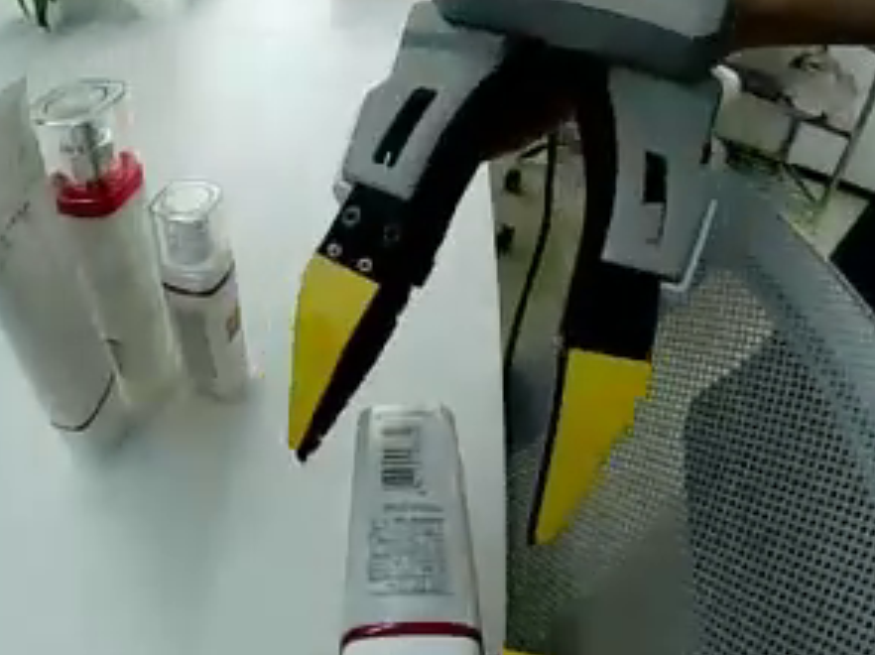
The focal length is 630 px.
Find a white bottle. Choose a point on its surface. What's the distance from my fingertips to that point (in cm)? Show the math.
Where the fingertips would meet: at (362, 620), depth ≈ 12.4 cm
White bottle: at (197, 260), depth ≈ 26.1 cm
Ahead = object depth - fingertip depth = 26.1 - 12.4 = 13.7 cm
Right of the fingertips ≈ -7.3 cm
Down from the fingertips ≈ -10.1 cm
Total distance = sqrt(ahead^2 + right^2 + down^2) = sqrt(13.7^2 + (-7.3)^2 + (-10.1)^2) = 18.5 cm
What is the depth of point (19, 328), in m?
0.224
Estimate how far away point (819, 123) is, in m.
1.738
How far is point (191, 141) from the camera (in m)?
0.524
